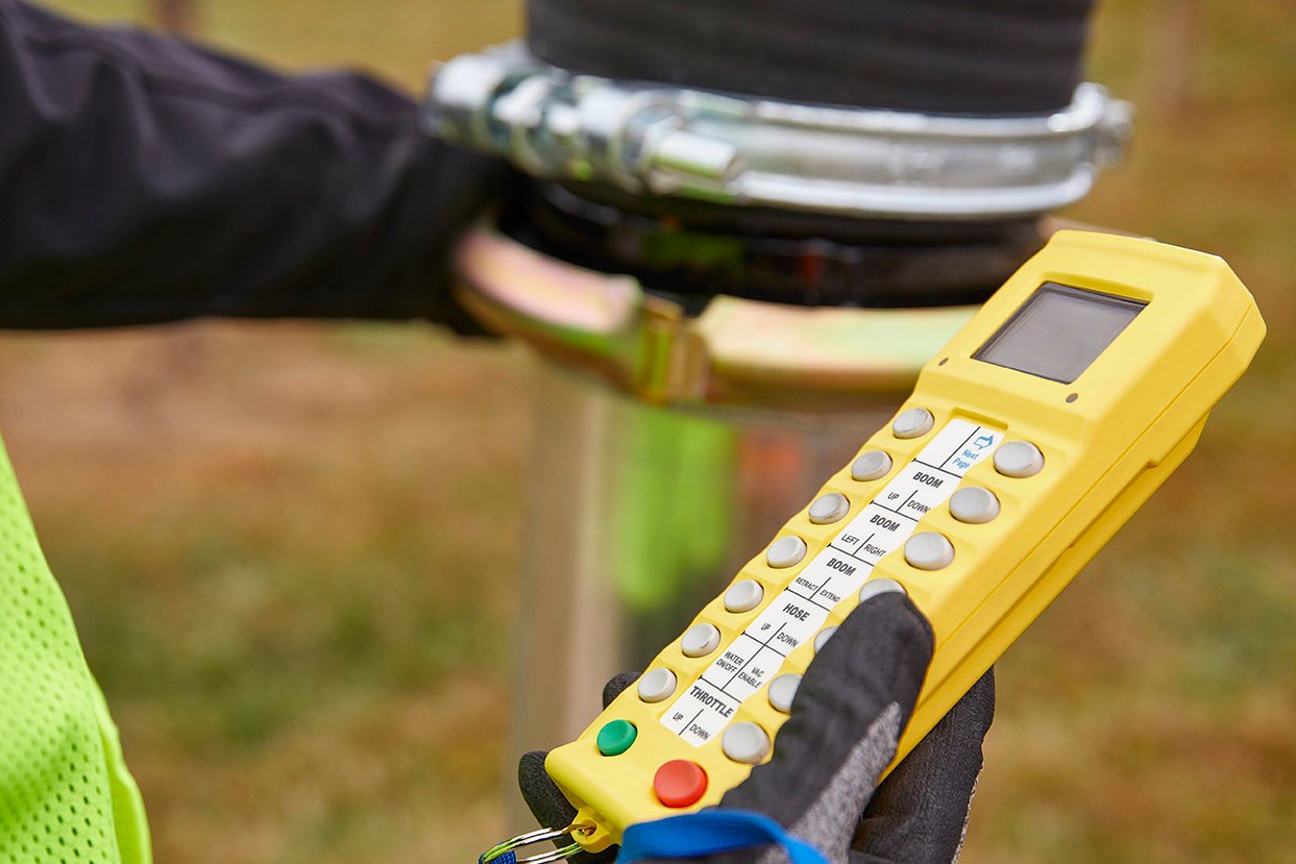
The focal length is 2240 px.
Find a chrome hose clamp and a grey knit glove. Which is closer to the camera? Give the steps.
Chrome hose clamp: pixel (773, 145), depth ≈ 68.4 cm
Grey knit glove: pixel (849, 799), depth ≈ 54.3 cm
Compare the depths: 54.3 < 68.4
Closer to the camera: grey knit glove
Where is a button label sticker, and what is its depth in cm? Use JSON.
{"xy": [829, 581], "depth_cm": 59.7}
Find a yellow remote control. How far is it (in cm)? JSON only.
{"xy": [940, 513], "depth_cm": 59.7}
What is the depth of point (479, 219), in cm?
84.1
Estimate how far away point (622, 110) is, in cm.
68.5
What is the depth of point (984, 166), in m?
0.703
